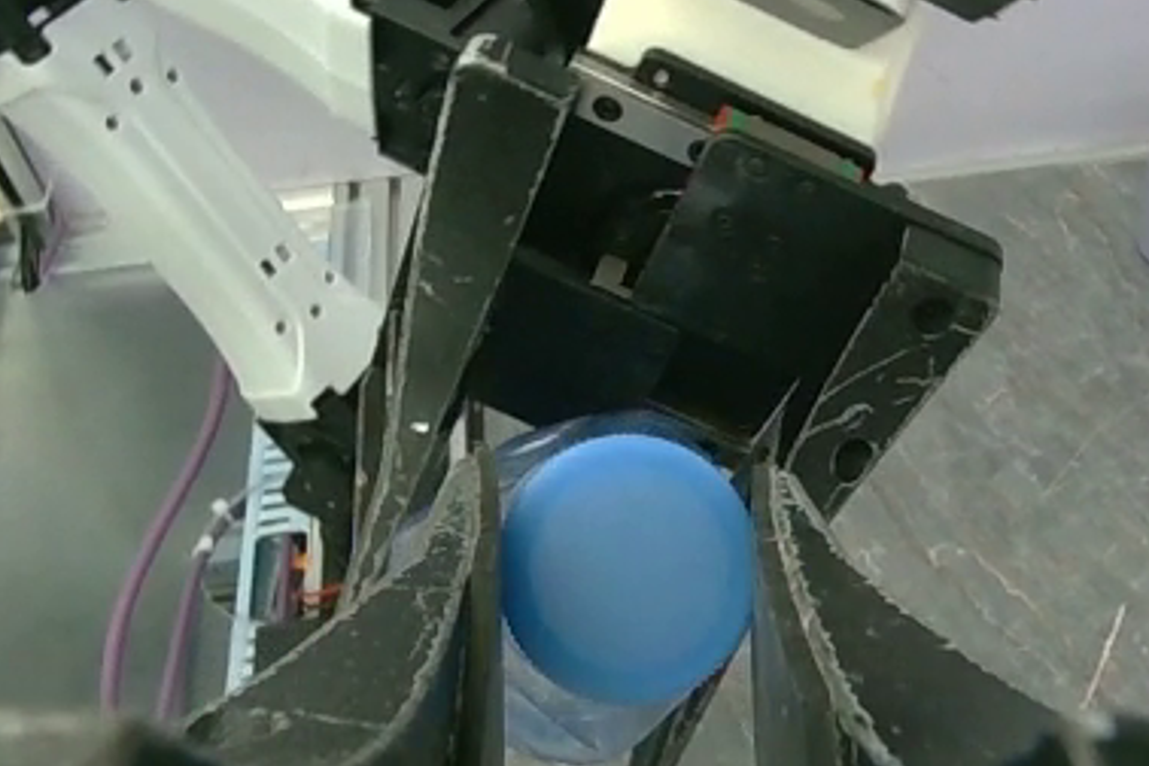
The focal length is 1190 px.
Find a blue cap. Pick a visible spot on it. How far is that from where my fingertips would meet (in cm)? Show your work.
Where the fingertips would meet: pixel (644, 503), depth ≈ 14.9 cm
Blue cap: pixel (627, 533), depth ≈ 13.2 cm
Ahead = object depth − fingertip depth = 13.2 − 14.9 = -1.7 cm
Right of the fingertips ≈ -0.2 cm
Down from the fingertips ≈ 0.1 cm
Straight-line distance = √(ahead² + right² + down²) = √((-1.7)² + (-0.2)² + 0.1²) = 1.7 cm
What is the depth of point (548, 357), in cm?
26.3
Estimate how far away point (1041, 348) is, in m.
0.746
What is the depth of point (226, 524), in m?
0.672
